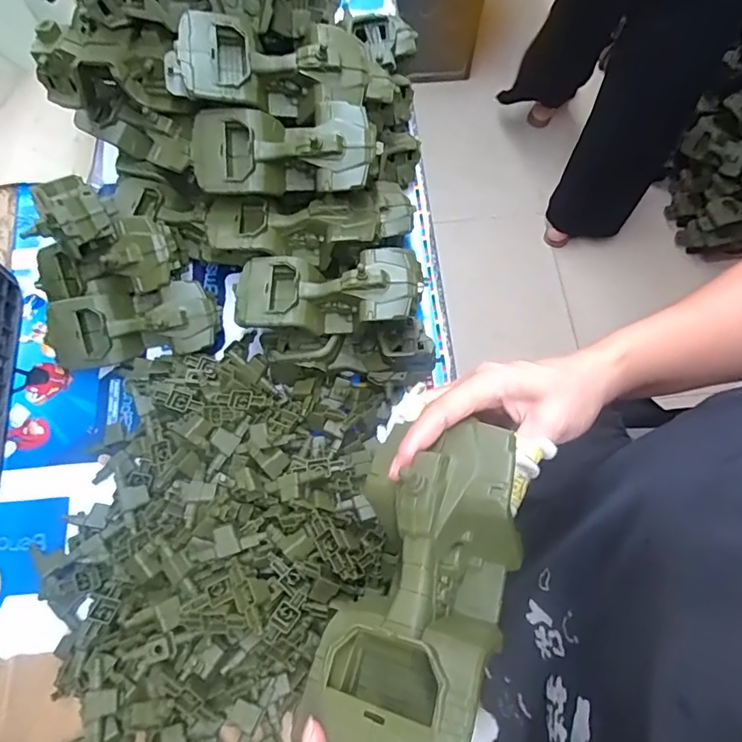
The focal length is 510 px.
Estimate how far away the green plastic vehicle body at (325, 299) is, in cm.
50.7
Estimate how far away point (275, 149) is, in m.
0.458
